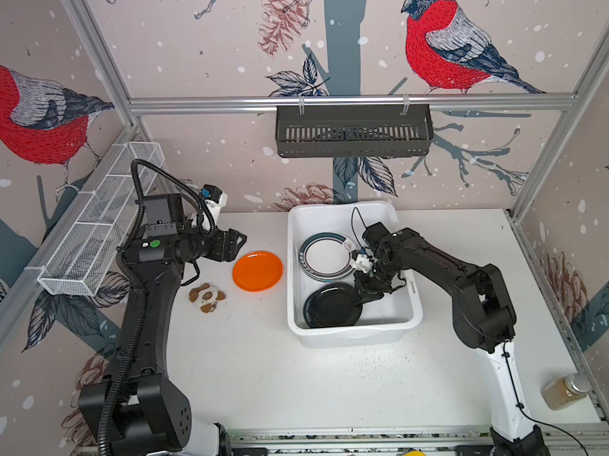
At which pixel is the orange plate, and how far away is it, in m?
(259, 272), 1.057 m
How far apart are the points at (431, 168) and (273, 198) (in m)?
0.544
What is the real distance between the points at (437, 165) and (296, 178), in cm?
46.2
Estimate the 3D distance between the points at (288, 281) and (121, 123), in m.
0.634
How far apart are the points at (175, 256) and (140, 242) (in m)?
0.061
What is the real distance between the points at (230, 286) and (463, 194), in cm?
83.5
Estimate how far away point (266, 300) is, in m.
1.017
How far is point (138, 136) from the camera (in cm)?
97.5
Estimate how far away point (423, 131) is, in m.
0.948
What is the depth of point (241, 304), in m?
1.012
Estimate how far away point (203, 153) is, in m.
1.088
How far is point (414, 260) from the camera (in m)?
0.715
